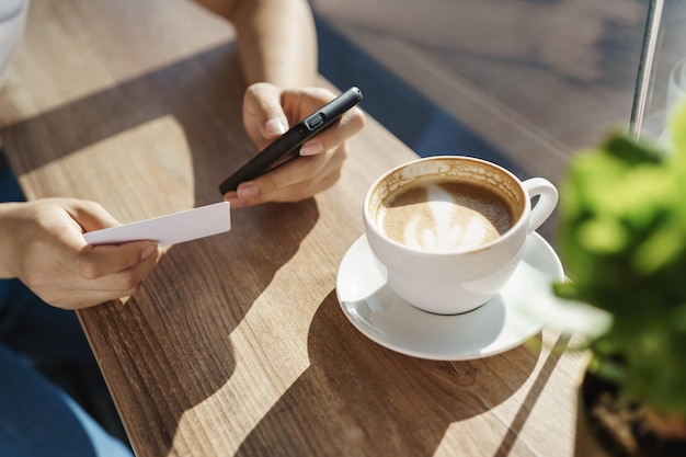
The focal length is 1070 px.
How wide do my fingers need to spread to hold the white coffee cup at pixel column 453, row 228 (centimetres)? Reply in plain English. The white coffee cup at pixel column 453, row 228: about 9.5 cm.
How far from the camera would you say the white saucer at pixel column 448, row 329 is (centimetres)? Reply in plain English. Close to 64.3 cm.
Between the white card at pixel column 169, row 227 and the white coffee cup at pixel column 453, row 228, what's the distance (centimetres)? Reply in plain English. Approximately 18.0 cm.
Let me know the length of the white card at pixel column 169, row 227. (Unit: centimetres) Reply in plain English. Somewhere around 9.4 cm.
